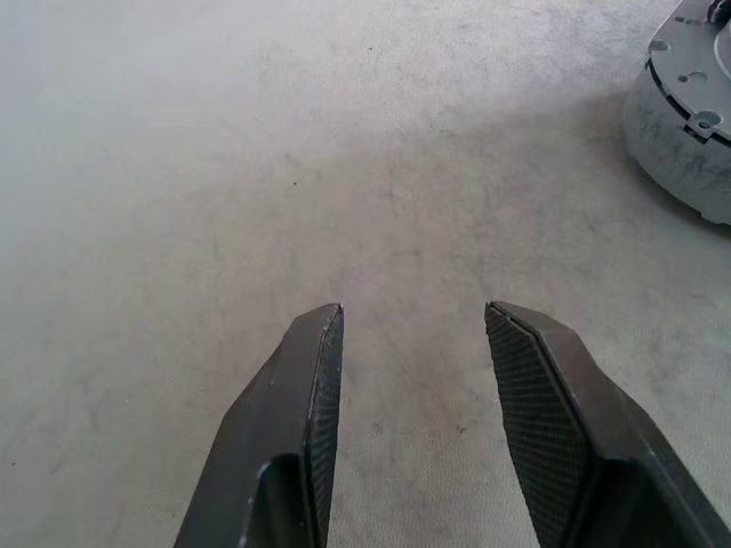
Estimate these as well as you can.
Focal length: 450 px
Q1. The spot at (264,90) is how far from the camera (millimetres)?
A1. approx. 195 millimetres

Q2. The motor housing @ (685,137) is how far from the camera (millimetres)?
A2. approx. 123 millimetres

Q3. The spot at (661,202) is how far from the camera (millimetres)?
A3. approx. 140 millimetres

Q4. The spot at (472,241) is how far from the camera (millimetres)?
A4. approx. 139 millimetres

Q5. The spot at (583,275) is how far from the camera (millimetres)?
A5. approx. 128 millimetres

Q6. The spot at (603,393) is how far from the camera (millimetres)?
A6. approx. 64 millimetres

